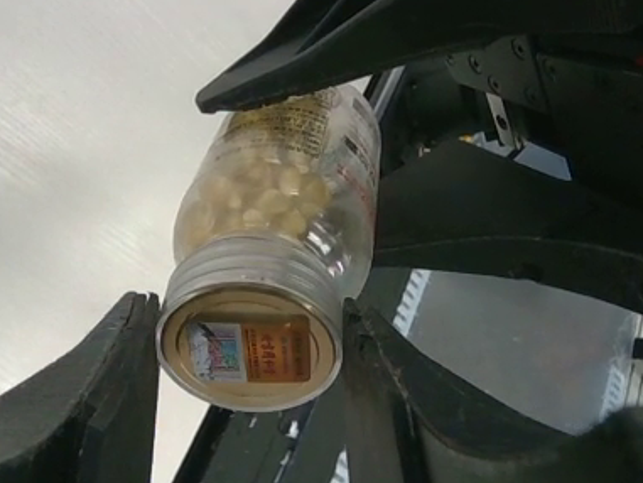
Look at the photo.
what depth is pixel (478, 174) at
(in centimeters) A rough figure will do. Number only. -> 21
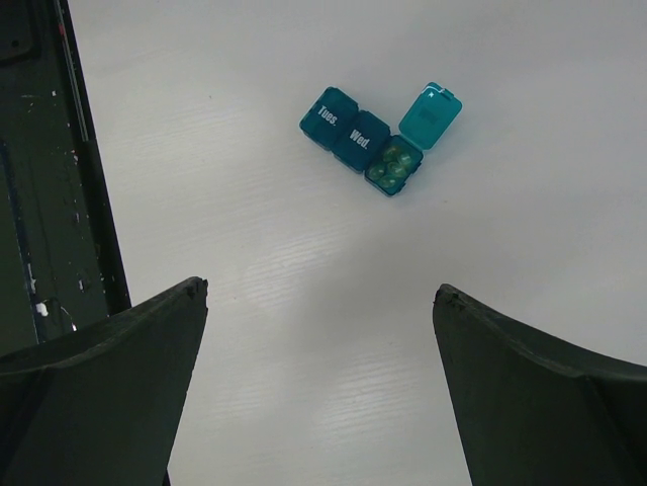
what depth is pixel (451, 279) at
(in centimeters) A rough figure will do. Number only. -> 29
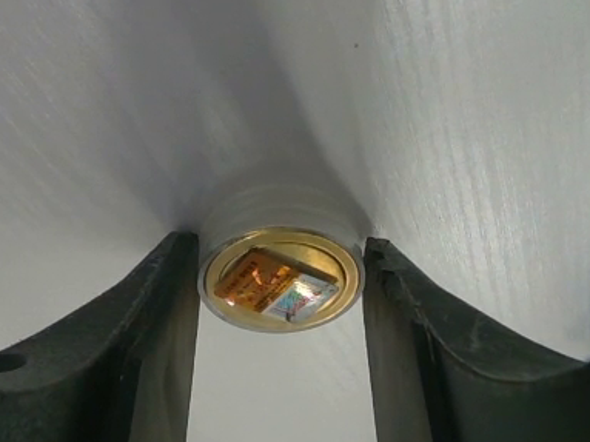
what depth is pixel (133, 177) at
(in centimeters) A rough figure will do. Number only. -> 13
